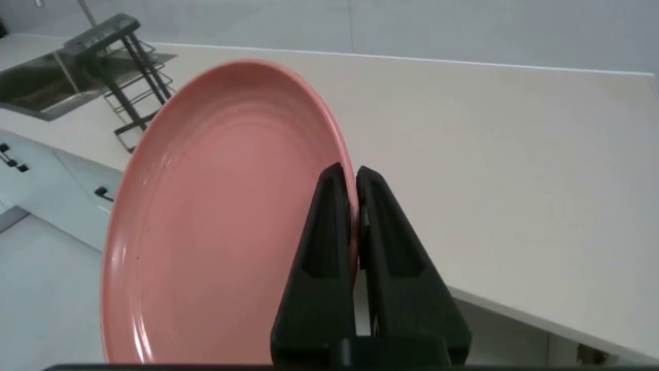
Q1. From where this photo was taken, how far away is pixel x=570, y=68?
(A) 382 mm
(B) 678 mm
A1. B

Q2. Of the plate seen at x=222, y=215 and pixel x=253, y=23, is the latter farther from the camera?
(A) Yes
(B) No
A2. A

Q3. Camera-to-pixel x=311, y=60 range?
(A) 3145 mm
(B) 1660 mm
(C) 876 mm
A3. C

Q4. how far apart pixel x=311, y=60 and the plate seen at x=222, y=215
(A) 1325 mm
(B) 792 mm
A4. B

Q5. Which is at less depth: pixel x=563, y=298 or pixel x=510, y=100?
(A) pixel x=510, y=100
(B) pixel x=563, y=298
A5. B

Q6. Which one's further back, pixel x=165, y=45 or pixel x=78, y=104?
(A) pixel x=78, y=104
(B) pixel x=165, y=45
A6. B

